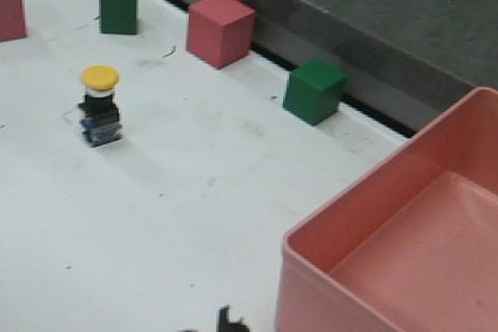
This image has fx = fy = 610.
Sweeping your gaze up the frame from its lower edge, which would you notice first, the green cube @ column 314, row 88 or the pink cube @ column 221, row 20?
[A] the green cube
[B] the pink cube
A
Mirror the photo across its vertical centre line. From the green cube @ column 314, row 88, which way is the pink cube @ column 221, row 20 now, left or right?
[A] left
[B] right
B
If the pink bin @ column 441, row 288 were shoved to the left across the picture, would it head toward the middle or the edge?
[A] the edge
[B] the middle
B
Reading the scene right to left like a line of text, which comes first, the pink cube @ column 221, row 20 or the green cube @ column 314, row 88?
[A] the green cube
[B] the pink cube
A
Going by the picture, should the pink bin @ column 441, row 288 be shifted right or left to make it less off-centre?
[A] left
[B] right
A
